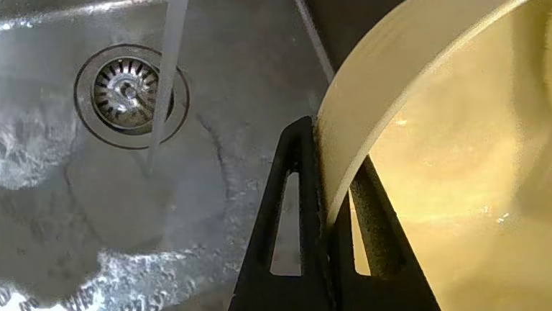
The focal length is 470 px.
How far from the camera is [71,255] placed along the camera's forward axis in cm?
43.6

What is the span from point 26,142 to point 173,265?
18.5 centimetres

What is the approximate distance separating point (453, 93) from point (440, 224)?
0.05 meters

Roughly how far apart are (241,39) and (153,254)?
261 millimetres

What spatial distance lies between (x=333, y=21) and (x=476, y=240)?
411 millimetres

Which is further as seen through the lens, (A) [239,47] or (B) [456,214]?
(A) [239,47]

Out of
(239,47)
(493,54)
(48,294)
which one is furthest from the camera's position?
(239,47)

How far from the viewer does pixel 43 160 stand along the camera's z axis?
0.45 meters

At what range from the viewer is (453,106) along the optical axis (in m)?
0.16

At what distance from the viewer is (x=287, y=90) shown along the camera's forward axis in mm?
555

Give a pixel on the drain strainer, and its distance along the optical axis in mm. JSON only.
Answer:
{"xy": [131, 95], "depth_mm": 492}

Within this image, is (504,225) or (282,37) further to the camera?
(282,37)

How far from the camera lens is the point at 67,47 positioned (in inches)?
19.04

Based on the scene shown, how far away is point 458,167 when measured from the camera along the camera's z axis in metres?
0.17

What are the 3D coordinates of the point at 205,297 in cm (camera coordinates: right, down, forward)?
(-6.9, 14.0, 46.3)

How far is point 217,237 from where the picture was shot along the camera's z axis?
484 mm

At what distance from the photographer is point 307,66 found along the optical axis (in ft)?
1.88

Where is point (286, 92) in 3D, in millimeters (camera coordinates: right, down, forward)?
(13, -74, 553)

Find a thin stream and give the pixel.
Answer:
[176, 20]
